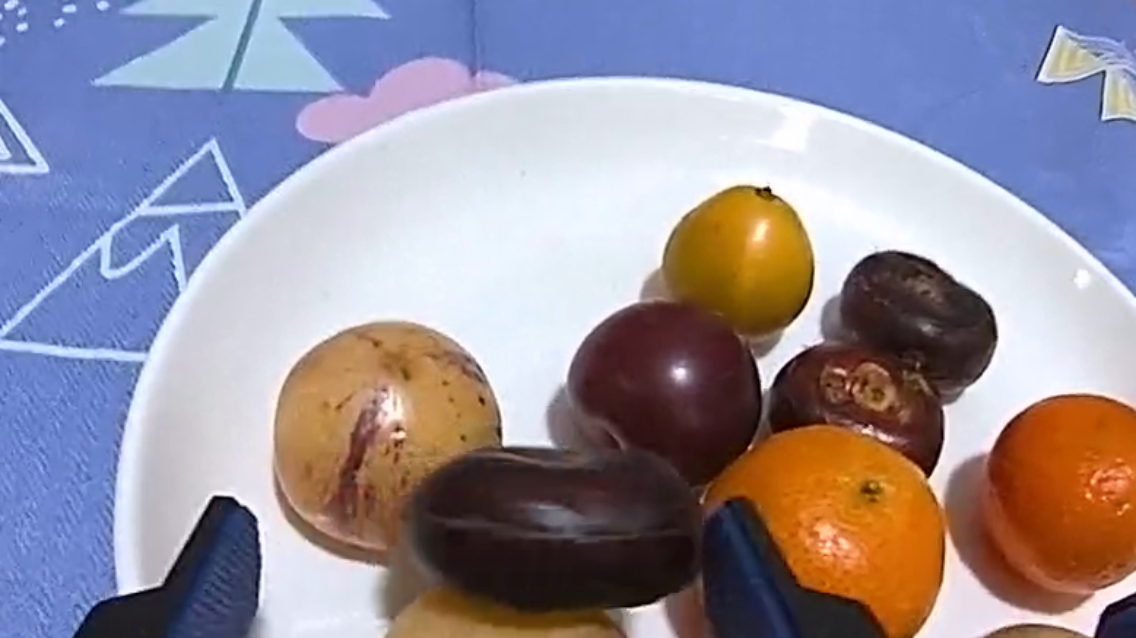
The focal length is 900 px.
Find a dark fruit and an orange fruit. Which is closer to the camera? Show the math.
Dark fruit: at (529, 527), depth ≈ 12.8 cm
Orange fruit: at (1079, 475), depth ≈ 15.2 cm
Depths: 12.8 < 15.2
Closer to the camera: dark fruit
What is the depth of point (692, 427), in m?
0.169
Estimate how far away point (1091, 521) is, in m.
0.149
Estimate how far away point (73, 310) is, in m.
0.223
